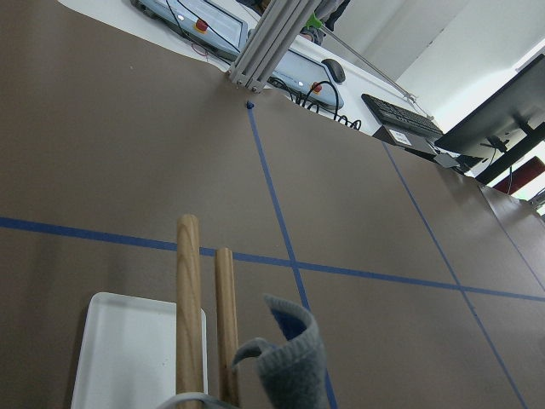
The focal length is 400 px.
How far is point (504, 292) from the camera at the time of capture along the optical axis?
32.69 inches

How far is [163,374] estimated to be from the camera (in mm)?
339

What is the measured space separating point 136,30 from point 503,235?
103.6 centimetres

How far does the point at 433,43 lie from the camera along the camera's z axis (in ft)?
7.501

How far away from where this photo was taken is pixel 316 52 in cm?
143.4

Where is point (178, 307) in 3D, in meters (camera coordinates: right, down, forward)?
(-0.058, 0.061, 0.243)

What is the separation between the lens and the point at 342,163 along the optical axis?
2.565 feet

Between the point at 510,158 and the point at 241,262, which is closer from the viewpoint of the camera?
the point at 241,262

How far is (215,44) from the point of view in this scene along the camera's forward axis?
0.972m

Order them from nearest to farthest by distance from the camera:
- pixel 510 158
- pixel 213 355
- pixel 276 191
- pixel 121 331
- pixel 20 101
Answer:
pixel 121 331, pixel 213 355, pixel 20 101, pixel 276 191, pixel 510 158

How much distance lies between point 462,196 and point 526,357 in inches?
18.10

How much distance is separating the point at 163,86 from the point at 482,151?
1.037 meters

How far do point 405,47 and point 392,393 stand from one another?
7.775 ft

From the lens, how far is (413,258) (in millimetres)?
706

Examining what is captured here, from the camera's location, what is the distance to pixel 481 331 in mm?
683

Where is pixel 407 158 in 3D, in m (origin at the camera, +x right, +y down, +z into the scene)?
(0.340, -0.121, 1.000)

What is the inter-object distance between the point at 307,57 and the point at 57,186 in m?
1.035

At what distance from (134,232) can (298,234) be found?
0.775 ft

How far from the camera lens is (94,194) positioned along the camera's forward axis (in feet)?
1.357

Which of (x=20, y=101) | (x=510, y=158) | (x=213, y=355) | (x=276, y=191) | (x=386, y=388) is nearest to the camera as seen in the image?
(x=213, y=355)

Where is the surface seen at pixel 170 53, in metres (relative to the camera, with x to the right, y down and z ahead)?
(-0.174, -0.261, 0.675)

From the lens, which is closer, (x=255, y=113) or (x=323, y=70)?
(x=255, y=113)

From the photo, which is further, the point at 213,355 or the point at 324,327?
the point at 324,327
